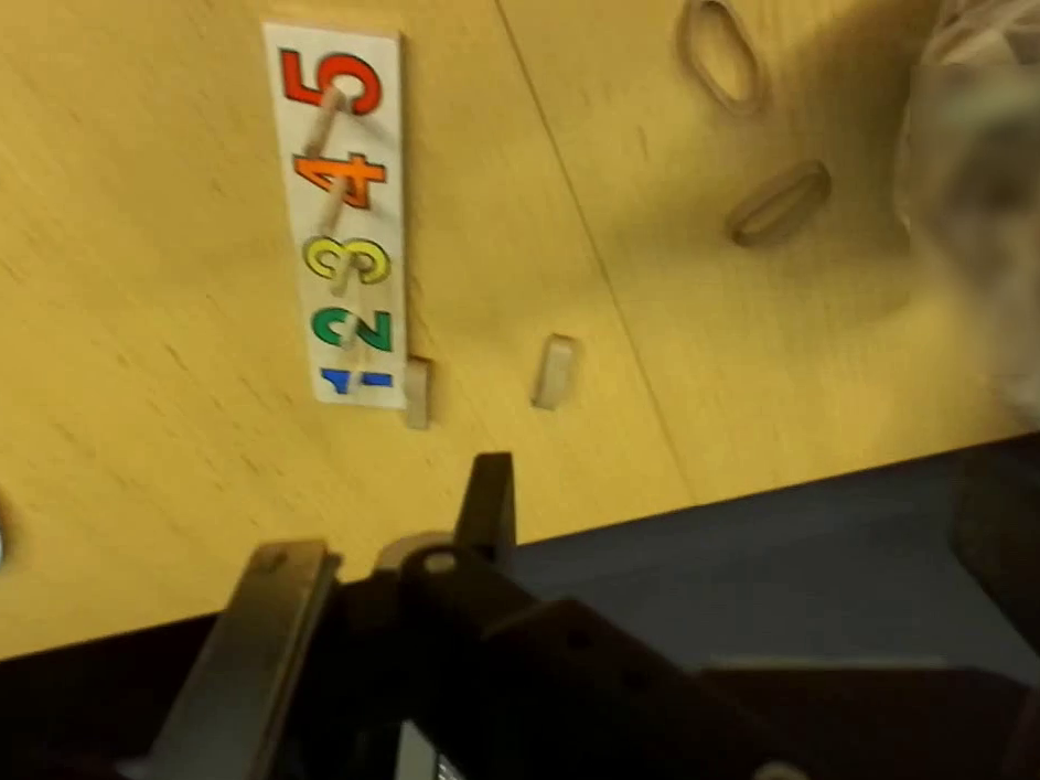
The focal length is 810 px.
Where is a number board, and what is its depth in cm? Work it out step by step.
Position in the image: (362, 223)
Edge pixels: (289, 217), (404, 212)
Size in pixels = √((404 - 289)² + (217 - 212)²) = 115 px
Real size ≈ 5.4 cm
Depth = focal length × real size / size in pixels = 810 × 5.4 / 115 = 38.0 cm
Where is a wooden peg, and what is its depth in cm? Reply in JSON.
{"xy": [324, 124], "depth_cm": 34.9}
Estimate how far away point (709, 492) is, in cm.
55.1
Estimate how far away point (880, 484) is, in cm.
54.9
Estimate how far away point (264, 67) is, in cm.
34.3
